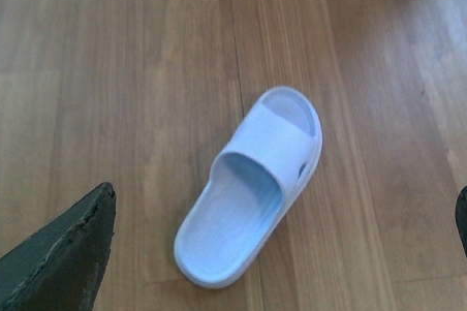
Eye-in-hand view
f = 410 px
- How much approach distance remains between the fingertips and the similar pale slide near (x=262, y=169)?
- Depth-wise, along the approach, the similar pale slide near (x=262, y=169) lies in front of the fingers by 12.3 in.
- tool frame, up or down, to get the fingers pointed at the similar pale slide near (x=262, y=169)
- In the gripper frame, pointing straight at the similar pale slide near (x=262, y=169) requires the gripper to move down.
